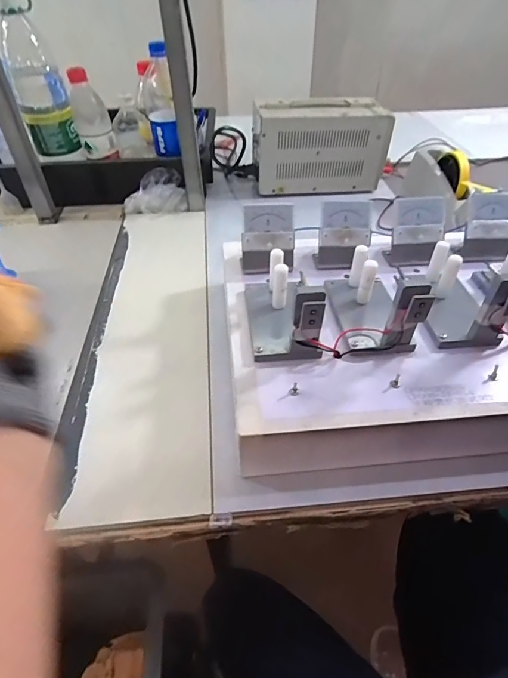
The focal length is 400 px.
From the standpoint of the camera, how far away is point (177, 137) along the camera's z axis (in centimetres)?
73.3

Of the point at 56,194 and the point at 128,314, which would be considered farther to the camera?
the point at 56,194

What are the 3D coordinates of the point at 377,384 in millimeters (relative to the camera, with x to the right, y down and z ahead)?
(117, 43, 382)

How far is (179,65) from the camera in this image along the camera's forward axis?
611 mm

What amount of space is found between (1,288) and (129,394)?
0.697 feet

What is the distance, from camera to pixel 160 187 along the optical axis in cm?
75.8

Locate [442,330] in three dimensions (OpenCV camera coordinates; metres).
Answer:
(0.196, -0.008, 0.417)

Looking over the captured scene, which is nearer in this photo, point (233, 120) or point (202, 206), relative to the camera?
point (202, 206)

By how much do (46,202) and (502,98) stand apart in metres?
2.50

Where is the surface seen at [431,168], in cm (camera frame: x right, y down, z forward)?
(33.2, -31.9, 75.4)

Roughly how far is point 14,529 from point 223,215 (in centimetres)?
67.6

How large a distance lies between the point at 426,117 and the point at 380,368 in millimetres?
1270

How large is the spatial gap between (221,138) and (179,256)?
1.621 feet

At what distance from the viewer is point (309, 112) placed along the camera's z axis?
77.5cm

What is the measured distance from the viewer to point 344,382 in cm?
38.4

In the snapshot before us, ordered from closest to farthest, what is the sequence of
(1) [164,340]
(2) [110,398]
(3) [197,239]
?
1. (2) [110,398]
2. (1) [164,340]
3. (3) [197,239]

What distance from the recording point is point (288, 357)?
40.1 centimetres

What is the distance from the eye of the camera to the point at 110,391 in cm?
46.1

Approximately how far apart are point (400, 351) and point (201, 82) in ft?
7.85

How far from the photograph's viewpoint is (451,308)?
444 mm

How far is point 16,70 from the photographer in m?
0.67

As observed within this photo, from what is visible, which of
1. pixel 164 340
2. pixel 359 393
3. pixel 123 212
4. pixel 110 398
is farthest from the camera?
pixel 123 212

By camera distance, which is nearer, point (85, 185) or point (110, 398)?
point (110, 398)
